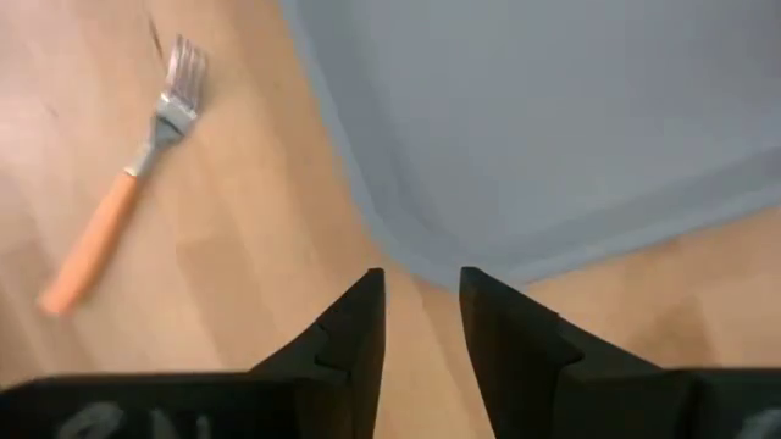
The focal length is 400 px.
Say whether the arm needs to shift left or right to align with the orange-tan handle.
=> Left.
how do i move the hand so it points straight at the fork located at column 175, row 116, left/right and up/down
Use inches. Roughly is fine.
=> Left by 6 in, up by 1 in.
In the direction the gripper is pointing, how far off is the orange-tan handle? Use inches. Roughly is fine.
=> 5 in.
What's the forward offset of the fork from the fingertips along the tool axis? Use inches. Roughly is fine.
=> 6 in.
